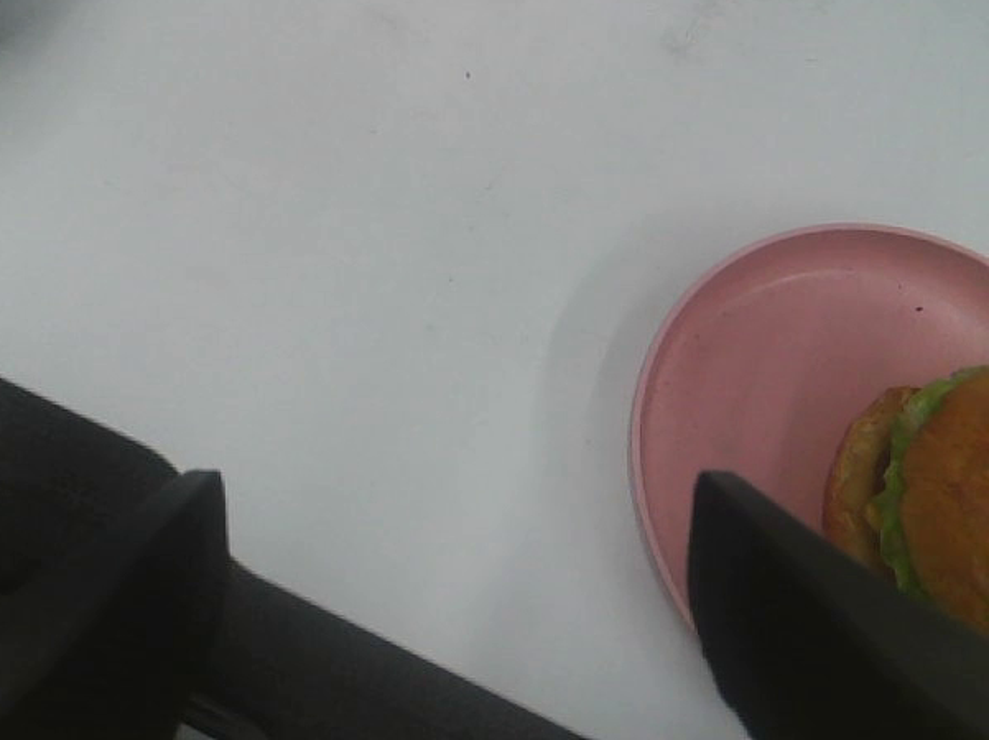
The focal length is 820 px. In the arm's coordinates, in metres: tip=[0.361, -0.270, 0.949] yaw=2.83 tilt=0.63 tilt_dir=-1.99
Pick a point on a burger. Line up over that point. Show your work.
Burger: pixel (907, 492)
Where the gripper would land: (406, 529)
Offset right in the picture: about 0.160 m
Offset up in the picture: about 0.013 m
Picture right, in the arm's axes = (cos(yaw), sin(yaw)) = (cos(2.83), sin(2.83)) = (-0.952, 0.307)
Picture up, in the arm's axes = (-sin(yaw), cos(yaw)) = (-0.307, -0.952)
Move = offset right * picture right + offset up * picture up = 0.160 * (-0.952, 0.307) + 0.013 * (-0.307, -0.952) = (-0.156, 0.037) m
Goal = tip + move = (0.361, -0.270) + (-0.156, 0.037) = (0.205, -0.233) m
Distance to move = sqrt((-0.156)^2 + 0.037^2) = 0.160 m
Already lined up (within 0.02 m)? 0.160 >= 0.02, so no
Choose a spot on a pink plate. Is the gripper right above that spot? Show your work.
Pink plate: pixel (821, 316)
Where the gripper would land: (406, 529)
Offset right in the picture: about 0.175 m
Offset up in the picture: about 0.089 m
Picture right, in the arm's axes = (cos(yaw), sin(yaw)) = (cos(2.83), sin(2.83)) = (-0.952, 0.307)
Picture up, in the arm's axes = (-sin(yaw), cos(yaw)) = (-0.307, -0.952)
Move = offset right * picture right + offset up * picture up = 0.175 * (-0.952, 0.307) + 0.089 * (-0.307, -0.952) = (-0.194, -0.031) m
Goal = tip + move = (0.361, -0.270) + (-0.194, -0.031) = (0.167, -0.301) m
Distance to move = sqrt((-0.194)^2 + (-0.031)^2) = 0.196 m
Lined up (within 0.02 m)? 0.196 >= 0.02, so no
